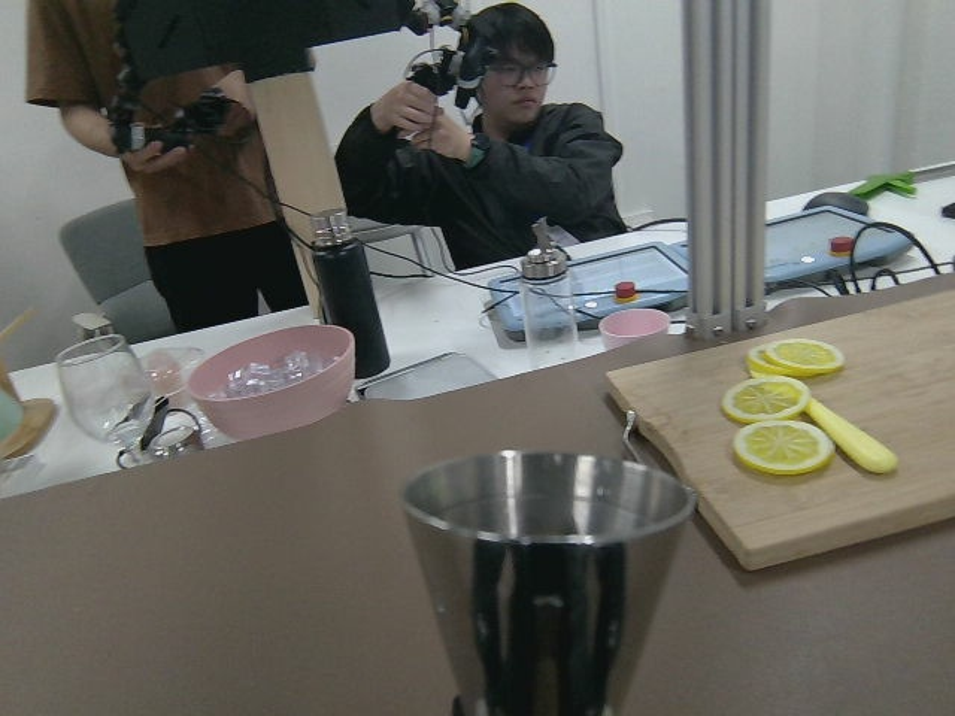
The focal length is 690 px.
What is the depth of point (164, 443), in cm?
77.4
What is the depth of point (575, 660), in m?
0.137
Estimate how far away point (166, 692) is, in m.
0.386
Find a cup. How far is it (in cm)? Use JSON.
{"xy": [545, 548], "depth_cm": 13.2}
